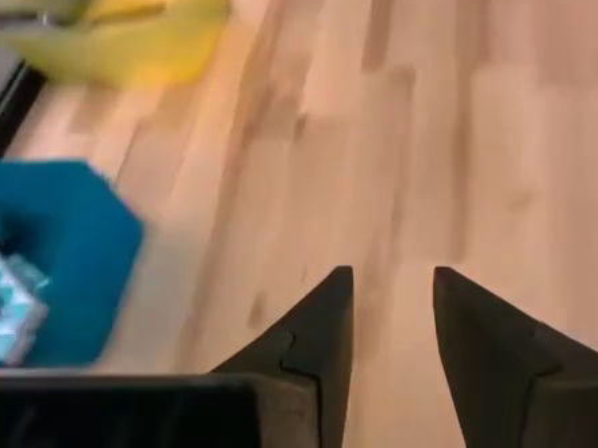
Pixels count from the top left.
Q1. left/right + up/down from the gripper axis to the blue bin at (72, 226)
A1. It's 17.4 cm to the left and 4.1 cm down in the gripper's frame.

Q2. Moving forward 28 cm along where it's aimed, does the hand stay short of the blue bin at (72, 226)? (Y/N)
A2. N

